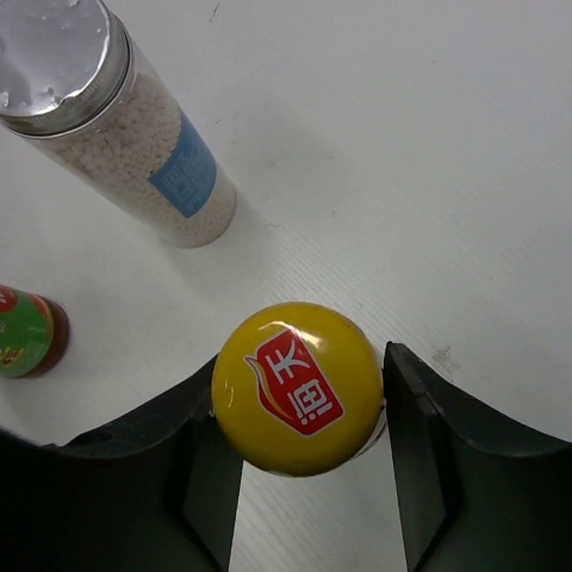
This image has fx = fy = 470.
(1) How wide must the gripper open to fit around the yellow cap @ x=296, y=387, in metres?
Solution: 0.033 m
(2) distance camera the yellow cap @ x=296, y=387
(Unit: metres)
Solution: 0.089 m
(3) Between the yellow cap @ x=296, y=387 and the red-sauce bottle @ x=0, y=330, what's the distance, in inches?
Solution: 8.6 in
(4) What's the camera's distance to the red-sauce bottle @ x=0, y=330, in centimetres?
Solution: 24.0 cm
